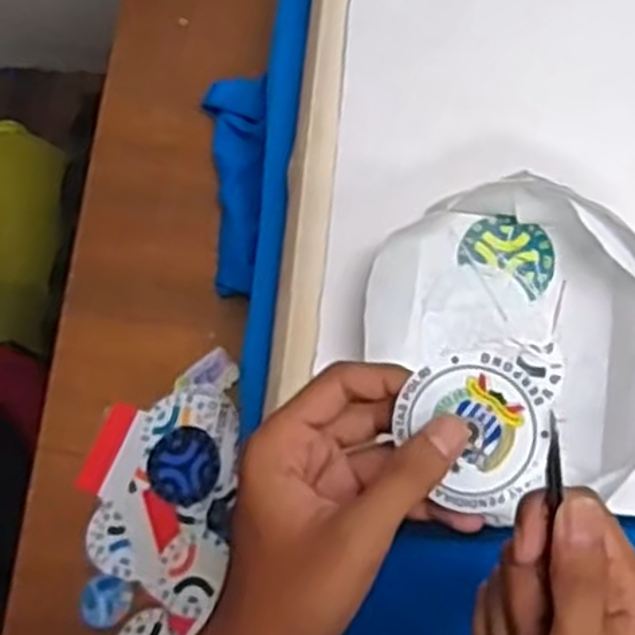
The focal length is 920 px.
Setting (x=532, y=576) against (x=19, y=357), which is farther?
(x=19, y=357)

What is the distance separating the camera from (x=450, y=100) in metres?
0.581

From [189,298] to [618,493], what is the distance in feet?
1.225

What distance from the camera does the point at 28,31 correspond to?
193.5cm

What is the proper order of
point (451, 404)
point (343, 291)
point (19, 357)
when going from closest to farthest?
point (451, 404) < point (343, 291) < point (19, 357)

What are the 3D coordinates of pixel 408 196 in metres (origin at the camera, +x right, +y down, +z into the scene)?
(0.057, -0.075, 0.569)

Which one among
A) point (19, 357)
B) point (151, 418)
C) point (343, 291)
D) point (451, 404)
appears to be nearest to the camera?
point (451, 404)

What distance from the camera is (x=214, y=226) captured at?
30.06 inches

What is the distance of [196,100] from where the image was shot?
792mm

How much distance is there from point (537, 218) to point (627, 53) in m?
0.132

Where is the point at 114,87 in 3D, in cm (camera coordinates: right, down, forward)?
(-17.3, -19.6, 78.5)

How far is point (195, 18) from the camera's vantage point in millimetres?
801

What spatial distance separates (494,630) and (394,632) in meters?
0.289

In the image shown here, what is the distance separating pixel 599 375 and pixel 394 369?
0.189m

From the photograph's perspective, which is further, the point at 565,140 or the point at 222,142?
the point at 222,142

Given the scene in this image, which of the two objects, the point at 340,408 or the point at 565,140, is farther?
the point at 565,140

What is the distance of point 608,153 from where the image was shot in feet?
1.844

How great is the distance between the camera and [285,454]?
0.398 meters

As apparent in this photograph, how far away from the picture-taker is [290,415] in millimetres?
403

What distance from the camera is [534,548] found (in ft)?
1.256

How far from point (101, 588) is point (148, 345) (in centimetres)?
17.7

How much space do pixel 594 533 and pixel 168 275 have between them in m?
0.461

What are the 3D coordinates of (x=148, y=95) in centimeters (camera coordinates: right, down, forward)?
(-14.4, -19.0, 78.6)
